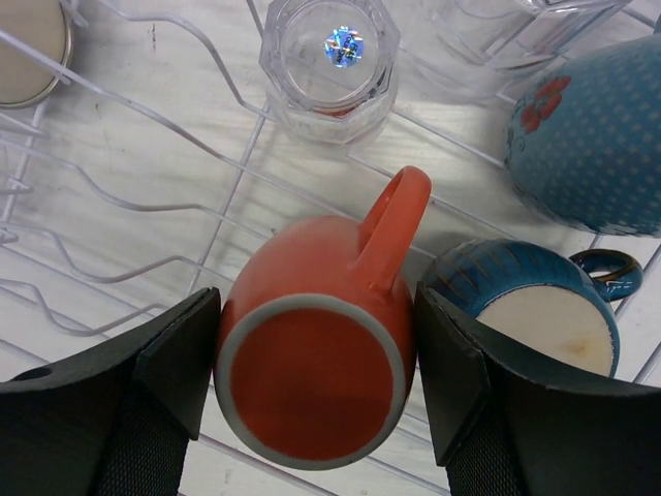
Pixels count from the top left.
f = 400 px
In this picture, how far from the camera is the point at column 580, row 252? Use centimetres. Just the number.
19.7
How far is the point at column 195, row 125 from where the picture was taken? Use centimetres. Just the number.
22.9
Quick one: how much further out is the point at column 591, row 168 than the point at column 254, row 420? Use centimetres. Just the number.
2.5
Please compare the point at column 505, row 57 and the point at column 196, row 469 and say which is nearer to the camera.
point at column 505, row 57
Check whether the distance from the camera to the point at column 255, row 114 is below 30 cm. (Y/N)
Y
